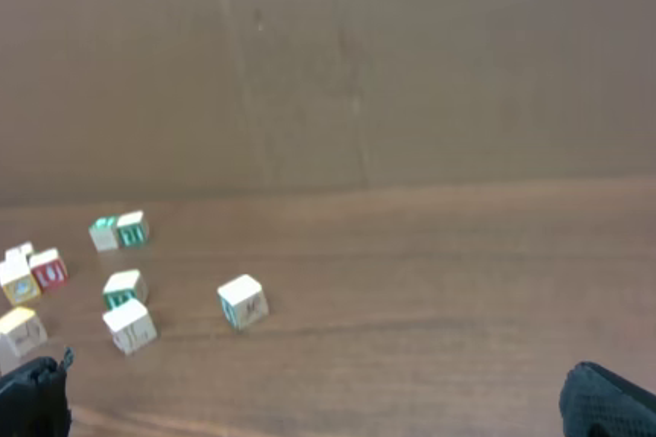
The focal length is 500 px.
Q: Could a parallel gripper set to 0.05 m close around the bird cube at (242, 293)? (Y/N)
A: Y
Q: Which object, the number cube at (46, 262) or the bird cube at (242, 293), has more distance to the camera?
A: The number cube
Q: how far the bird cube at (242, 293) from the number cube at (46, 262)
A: 0.274 m
